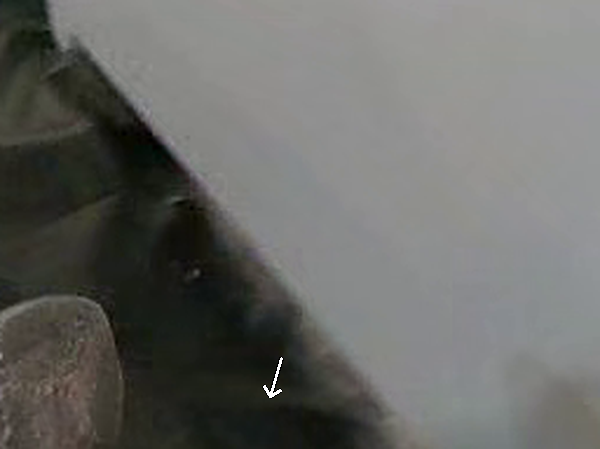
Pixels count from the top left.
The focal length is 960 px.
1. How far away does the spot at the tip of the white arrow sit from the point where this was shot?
about 282 millimeters
